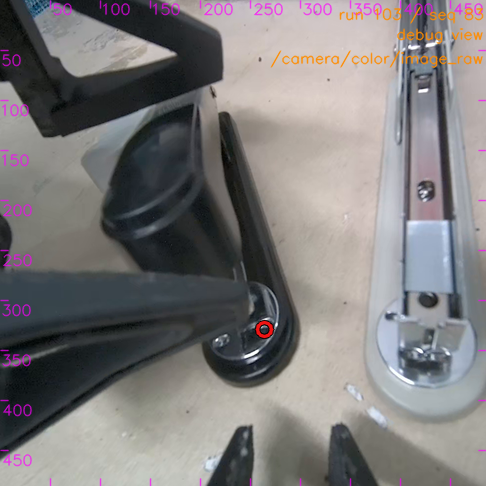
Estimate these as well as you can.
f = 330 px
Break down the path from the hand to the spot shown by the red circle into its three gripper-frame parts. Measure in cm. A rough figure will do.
left: 1 centimetre, then up: 1 centimetre, then forward: 3 centimetres

